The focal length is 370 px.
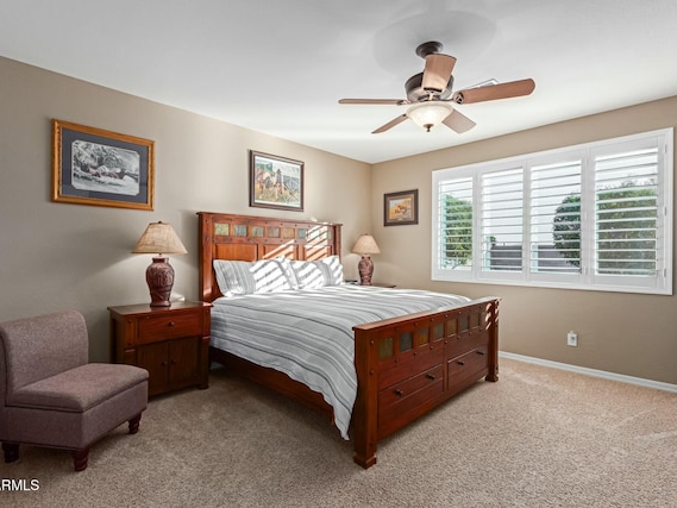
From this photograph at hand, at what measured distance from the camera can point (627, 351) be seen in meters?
3.65

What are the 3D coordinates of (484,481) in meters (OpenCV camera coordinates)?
(0.80, 1.24, 2.04)

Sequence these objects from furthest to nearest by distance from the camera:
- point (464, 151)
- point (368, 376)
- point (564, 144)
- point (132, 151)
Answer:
point (464, 151), point (564, 144), point (132, 151), point (368, 376)

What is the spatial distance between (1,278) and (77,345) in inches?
33.8

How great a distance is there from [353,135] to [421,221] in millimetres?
1645

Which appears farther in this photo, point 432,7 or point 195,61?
point 195,61

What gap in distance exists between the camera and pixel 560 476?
2.08 meters

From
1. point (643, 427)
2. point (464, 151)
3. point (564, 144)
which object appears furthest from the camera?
point (464, 151)

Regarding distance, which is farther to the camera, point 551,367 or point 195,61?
point 551,367

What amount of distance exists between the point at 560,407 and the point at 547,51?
2712 millimetres

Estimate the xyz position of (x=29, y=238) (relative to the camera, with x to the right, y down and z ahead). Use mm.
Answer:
(-2407, -121, 2886)

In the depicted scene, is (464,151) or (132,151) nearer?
(132,151)

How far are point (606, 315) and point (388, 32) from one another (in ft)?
11.2

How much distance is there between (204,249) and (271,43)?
2123mm

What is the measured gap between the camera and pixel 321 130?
14.4 feet

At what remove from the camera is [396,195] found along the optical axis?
5.68 m

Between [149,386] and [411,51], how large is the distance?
3.27 metres

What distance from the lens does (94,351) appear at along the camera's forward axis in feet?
10.6

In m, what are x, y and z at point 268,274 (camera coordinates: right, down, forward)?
(-0.77, 0.22, 4.07)

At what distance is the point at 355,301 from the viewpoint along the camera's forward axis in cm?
316

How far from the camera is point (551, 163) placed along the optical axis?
416cm

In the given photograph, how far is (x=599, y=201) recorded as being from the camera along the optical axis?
381 cm

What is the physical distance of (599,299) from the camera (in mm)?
3835
